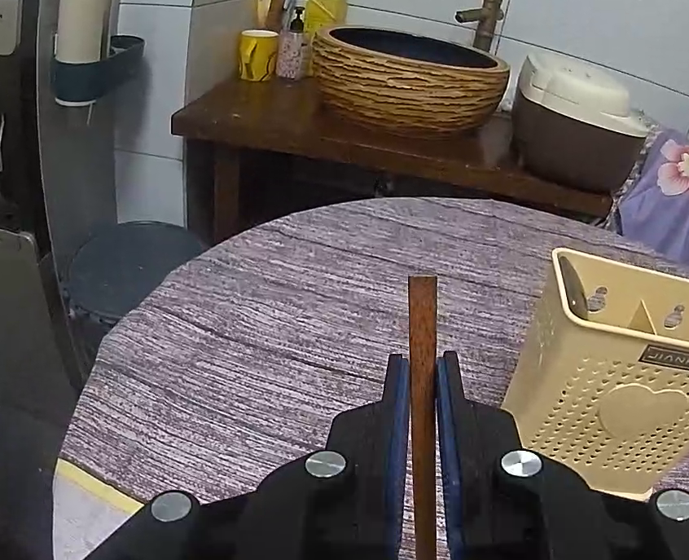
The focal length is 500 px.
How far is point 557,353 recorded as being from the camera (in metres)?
0.234

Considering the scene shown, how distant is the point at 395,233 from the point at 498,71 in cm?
42.9

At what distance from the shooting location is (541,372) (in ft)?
0.825

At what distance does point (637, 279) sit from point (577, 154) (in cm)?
52.4

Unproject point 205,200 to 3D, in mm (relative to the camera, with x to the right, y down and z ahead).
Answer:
(-297, -161, 1023)

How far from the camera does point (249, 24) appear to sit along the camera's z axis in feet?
3.375

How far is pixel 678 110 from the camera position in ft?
3.445

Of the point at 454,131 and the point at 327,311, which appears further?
the point at 454,131

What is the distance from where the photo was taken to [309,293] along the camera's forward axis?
0.454m

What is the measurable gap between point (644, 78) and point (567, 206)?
1.962 ft

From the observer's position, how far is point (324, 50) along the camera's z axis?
2.622 ft

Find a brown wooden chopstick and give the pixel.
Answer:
(423,322)

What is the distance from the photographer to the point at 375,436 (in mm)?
85

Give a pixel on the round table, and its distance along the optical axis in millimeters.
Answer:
(276, 330), 412 millimeters

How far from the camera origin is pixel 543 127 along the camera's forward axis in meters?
0.720

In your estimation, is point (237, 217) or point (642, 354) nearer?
point (642, 354)

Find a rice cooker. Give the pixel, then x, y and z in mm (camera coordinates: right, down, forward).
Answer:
(573, 130), at (350, -229, 688)

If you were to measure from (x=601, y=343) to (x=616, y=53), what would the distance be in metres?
1.119

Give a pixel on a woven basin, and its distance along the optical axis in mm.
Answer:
(410, 90), 751 mm

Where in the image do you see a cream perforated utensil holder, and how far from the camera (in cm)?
[626, 395], 23.6 cm

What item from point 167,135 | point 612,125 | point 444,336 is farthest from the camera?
point 167,135

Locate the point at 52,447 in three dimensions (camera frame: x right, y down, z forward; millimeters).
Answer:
(-686, 390, 969)
